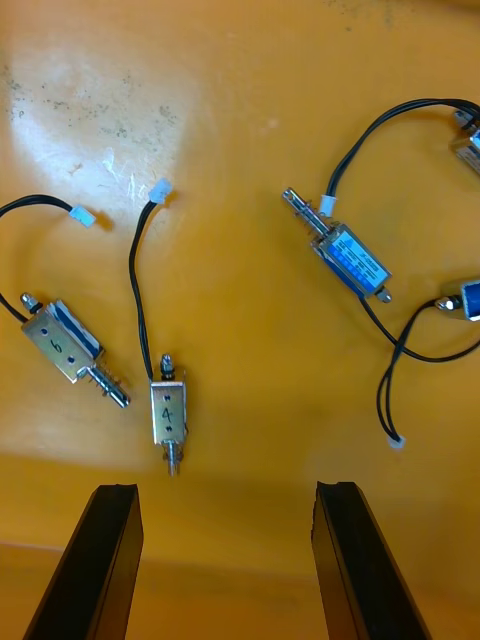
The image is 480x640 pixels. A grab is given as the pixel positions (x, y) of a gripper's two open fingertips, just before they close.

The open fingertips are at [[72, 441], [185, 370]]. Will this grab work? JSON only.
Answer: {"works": false, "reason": "blocked"}

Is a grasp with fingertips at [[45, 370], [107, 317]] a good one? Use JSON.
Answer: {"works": true}

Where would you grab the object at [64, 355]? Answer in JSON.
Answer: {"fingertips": [[48, 372], [113, 322]]}

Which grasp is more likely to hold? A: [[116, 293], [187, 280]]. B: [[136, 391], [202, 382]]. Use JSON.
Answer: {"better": "B", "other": "misses"}

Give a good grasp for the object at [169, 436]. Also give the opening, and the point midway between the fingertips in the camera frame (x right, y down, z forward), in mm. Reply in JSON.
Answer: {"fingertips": [[138, 434], [202, 362]], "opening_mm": 45, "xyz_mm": [-27, 40, 175]}

